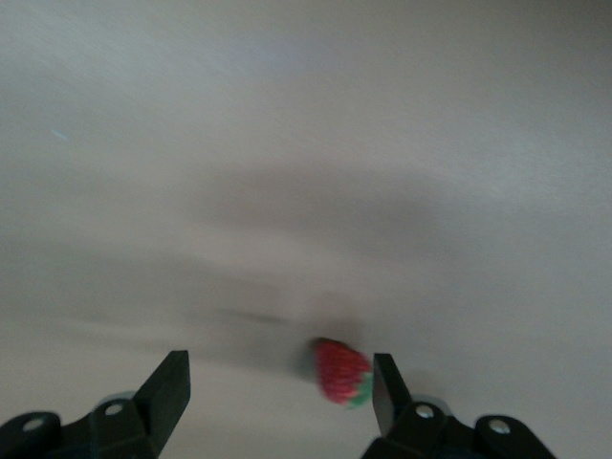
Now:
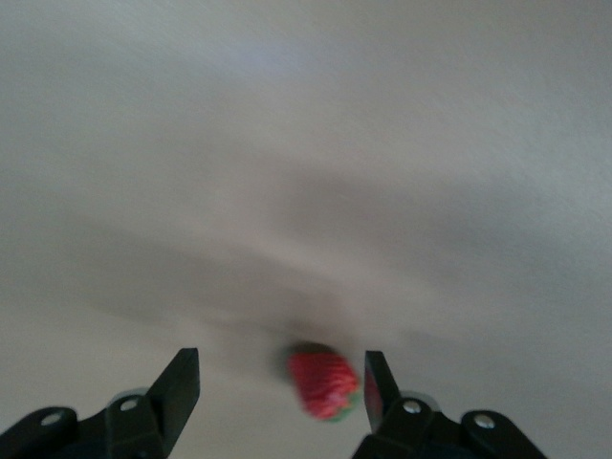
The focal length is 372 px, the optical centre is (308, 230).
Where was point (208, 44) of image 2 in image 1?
[349, 205]
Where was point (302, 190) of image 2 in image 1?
[416, 299]
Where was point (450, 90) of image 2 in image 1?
[518, 219]
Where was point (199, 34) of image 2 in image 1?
[342, 199]
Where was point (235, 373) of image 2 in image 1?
[362, 442]
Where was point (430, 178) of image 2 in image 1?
[506, 278]
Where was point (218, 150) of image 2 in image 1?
[354, 278]
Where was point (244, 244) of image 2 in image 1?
[372, 343]
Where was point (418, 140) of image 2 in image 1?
[497, 254]
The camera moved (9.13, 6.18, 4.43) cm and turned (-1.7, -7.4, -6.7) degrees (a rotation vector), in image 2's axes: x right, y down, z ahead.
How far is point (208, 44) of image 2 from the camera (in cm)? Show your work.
Same point in image 1: (349, 205)
Lens distortion: small
With the camera's turn undone = (349, 205) rotated by (1.7, 7.4, 6.7) degrees = (402, 201)
Parallax in x = 402 - 208 = 194 px
Pixels from centre = 402 - 308 = 94 px
Depth = (focal length * move right - pixels from centre * move ahead) / parallax = (372 * 9.13 - 94 * 4.43) / 194 = (3396.36 - 416.42) / 194 = 2979.94 / 194 = 15.4 cm
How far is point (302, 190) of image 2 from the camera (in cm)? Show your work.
Same point in image 1: (416, 299)
Lens distortion: small
With the camera's turn undone = (416, 299) rotated by (1.7, 7.4, 6.7) degrees = (461, 306)
Parallax in x = 461 - 302 = 159 px
Pixels from centre = 461 - 308 = 153 px
Depth = (focal length * move right - pixels from centre * move ahead) / parallax = (372 * 9.13 - 153 * 4.43) / 159 = (3396.36 - 677.79) / 159 = 2718.57 / 159 = 17.1 cm
